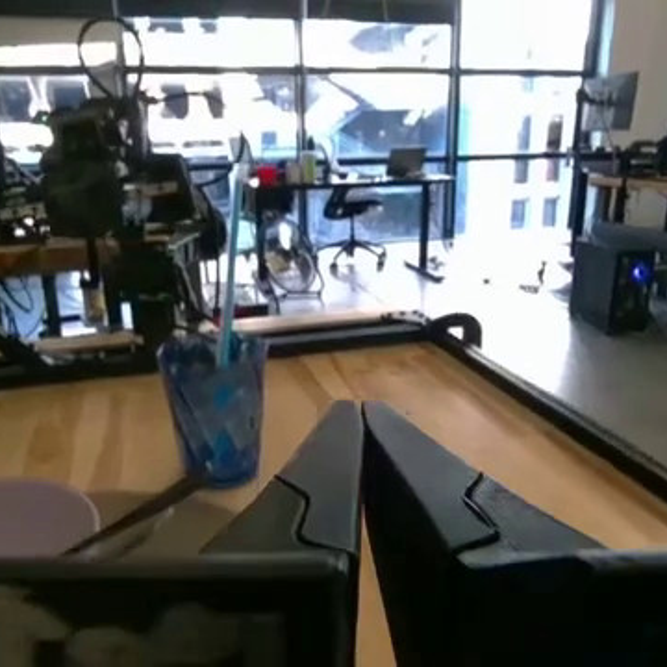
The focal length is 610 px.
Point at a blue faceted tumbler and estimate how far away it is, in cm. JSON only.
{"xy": [215, 391], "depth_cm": 46.1}
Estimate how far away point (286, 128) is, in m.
4.561
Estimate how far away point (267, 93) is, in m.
4.482
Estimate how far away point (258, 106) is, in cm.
448.9
